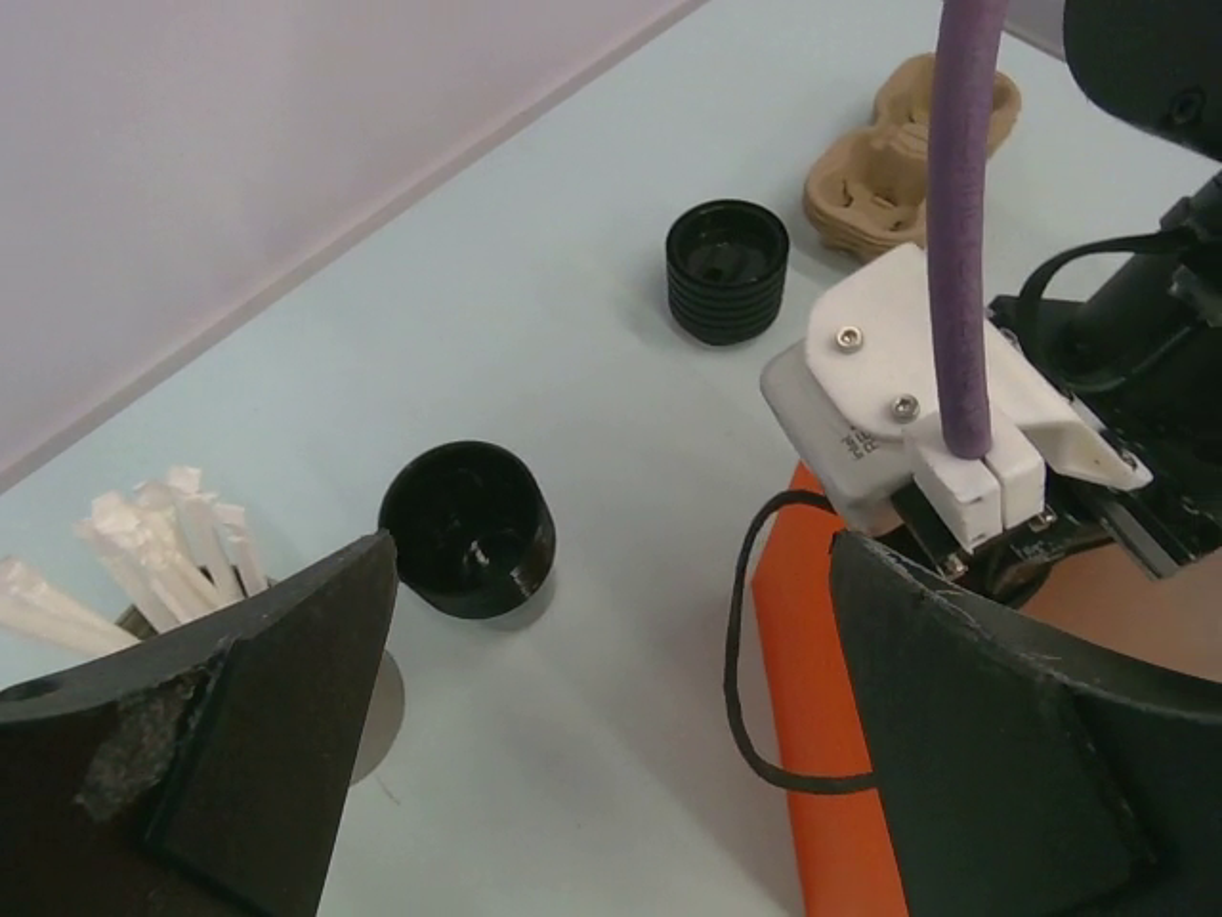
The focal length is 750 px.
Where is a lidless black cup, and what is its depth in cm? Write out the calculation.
Position in the image: (464, 514)
Edges: (436, 447), (502, 614)
Apparent size = √((502 − 436)² + (614 − 447)²) = 180 px
Physical size ≈ 10.0 cm
Distance from the camera = focal length × physical size ÷ apparent size = 750 × 10.0 ÷ 180 = 41.7 cm
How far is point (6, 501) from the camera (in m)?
0.583
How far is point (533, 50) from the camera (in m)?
0.695
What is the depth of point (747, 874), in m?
0.438
